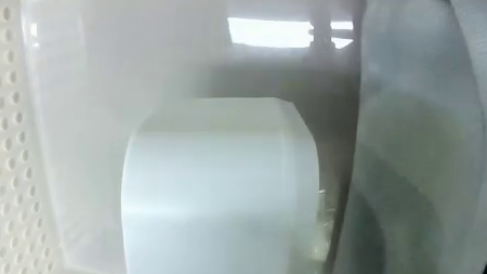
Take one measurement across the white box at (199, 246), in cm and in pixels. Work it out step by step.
Real size ≈ 4.1 cm
Endpoints: (124, 246), (312, 246)
Size in the image = 312 - 124 = 188 px
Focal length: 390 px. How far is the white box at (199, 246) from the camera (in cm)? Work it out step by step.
Distance = focal length × real size / size in the image = 390 × 4.1 / 188 = 8.5 cm
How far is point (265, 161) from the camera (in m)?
0.079
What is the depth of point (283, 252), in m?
0.081
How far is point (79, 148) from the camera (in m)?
0.222
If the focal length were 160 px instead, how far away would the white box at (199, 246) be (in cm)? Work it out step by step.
Distance = focal length × real size / size in the image = 160 × 4.1 / 188 = 3.5 cm
